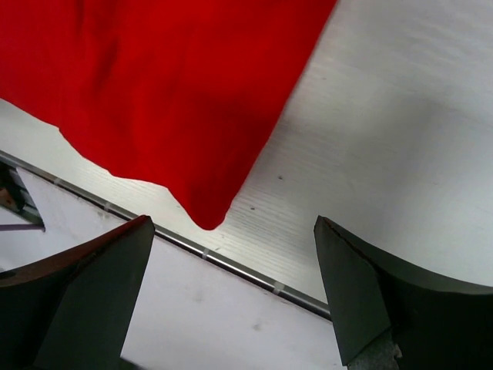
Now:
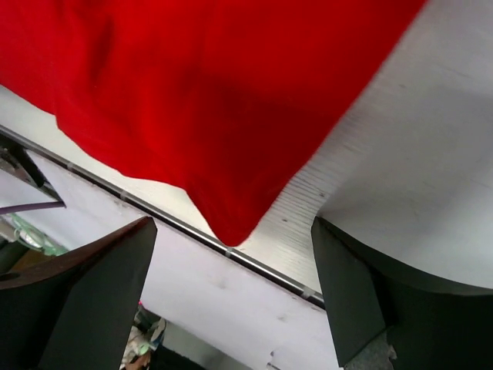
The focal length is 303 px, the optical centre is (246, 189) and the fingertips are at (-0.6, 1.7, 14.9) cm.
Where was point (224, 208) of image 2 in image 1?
[201, 195]
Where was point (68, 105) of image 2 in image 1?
[75, 109]
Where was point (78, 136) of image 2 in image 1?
[78, 138]
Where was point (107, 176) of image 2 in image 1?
[93, 188]
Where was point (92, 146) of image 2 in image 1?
[89, 147]
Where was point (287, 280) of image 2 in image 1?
[259, 278]
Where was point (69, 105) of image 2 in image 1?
[75, 109]
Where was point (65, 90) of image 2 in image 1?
[71, 98]
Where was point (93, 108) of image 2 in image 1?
[94, 112]
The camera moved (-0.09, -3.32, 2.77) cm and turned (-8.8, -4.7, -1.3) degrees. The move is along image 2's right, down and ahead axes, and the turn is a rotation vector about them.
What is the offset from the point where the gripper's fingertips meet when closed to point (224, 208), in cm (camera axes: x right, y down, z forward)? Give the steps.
Match in image 1: (201, 195)
Lens distortion: small
With the camera's turn undone = (201, 195) rotated by (8.8, 4.7, 1.3) degrees = (226, 148)
Disparity in y = 148 − 208 = -60 px
Pixels from centre = 148 − 189 = -41 px
Depth = (focal length × move down − pixels from centre × move ahead) / disparity = (303 × (-3.32) − (-41) × 2.77) / (-60) = (-1005.96 − (-113.57)) / (-60) = -892.39 / (-60) = 14.9 cm
Right of the camera = (x − centre x) × depth / focal length = (224 − 246) × 14.9 / 303 = -1.1 cm
Down from the camera = (y − centre y) × depth / focal length = (208 − 189) × 14.9 / 303 = 0.9 cm
From the fingertips = (right, down, depth) − fingertips = (-1.1, 0.9, 14.9) − (-0.6, 1.7, 14.9) = (-0.5, -0.8, 0.0) cm
Would the fingertips close on that exact spot? maybe
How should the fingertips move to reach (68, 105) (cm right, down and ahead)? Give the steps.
Match in image 1: (75, 109)
Lens distortion: small
With the camera's turn undone = (75, 109) rotated by (8.8, 4.7, 1.3) degrees = (101, 58)
Disparity in y = 58 − 105 = -47 px
Pixels from centre = 58 − 189 = -131 px
Depth = (focal length × move down − pixels from centre × move ahead) / disparity = (303 × (-3.32) − (-131) × 2.77) / (-47) = (-1005.96 − (-362.87)) / (-47) = -643.09 / (-47) = 13.7 cm
Right of the camera = (x − centre x) × depth / focal length = (68 − 246) × 13.7 / 303 = -8.0 cm
Down from the camera = (y − centre y) × depth / focal length = (105 − 189) × 13.7 / 303 = -3.8 cm
From the fingertips = (right, down, depth) − fingertips = (-8.0, -3.8, 13.7) − (-0.6, 1.7, 14.9) = (-7.4, -5.5, -1.2) cm
Would the fingertips close on that exact spot? no
